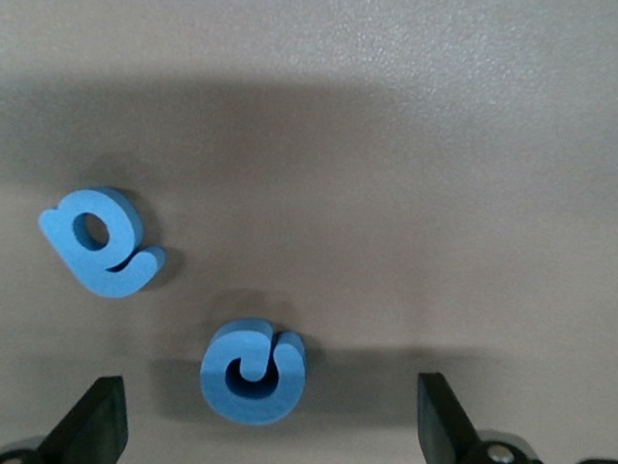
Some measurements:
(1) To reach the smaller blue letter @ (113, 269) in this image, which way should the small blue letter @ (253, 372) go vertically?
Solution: up
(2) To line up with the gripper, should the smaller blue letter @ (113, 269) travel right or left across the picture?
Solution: right
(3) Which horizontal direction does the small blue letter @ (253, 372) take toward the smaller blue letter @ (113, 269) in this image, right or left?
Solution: left
